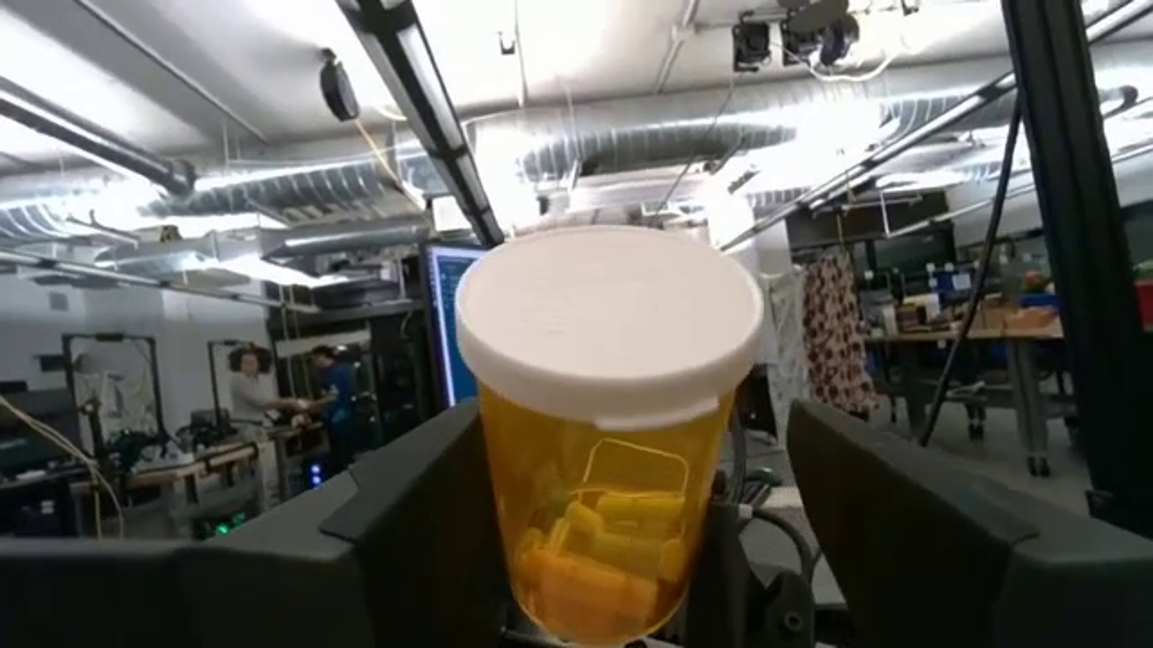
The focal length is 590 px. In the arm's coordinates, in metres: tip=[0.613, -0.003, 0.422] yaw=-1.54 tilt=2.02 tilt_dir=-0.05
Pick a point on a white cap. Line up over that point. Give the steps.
White cap: pixel (609, 314)
Spot straight below the gripper: (663, 583)
Gap right in the image ≈ -0.003 m
Gap up in the image ≈ -0.032 m, after correcting for the viewing angle (in raw pixels, the point is above the landing spot)
Image right, in the arm's axes = (cos(yaw), sin(yaw)) = (cos(-1.54), sin(-1.54)) = (0.031, -1.000)
Image up, in the arm's axes = (-sin(yaw), cos(yaw)) = (1.000, 0.031)
Move = gap right × image right + gap up × image up = -0.003 × (0.031, -1.000) + (-0.032) × (1.000, 0.031) = (-0.032, 0.002) m
Target = tip + move = (0.613, -0.003) + (-0.032, 0.002) = (0.581, -0.001) m
Length of the move = √((-0.032)² + 0.002²) = 0.032 m
Already lined up (within 0.02 m)? 0.032 ≥ 0.02, so no
